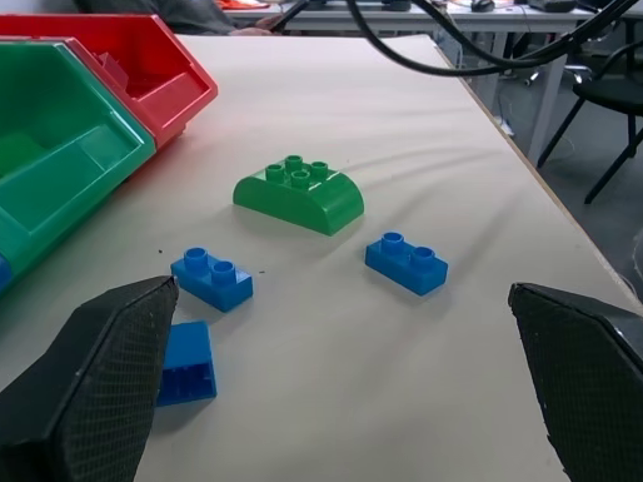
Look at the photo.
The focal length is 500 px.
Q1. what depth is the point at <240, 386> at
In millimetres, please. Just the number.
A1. 157

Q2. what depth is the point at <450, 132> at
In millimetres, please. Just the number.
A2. 376

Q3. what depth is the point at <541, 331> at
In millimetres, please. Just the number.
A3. 91

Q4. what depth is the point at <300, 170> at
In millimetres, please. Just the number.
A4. 259

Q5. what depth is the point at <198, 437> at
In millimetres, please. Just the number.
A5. 139

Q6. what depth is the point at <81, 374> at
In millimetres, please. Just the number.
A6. 61

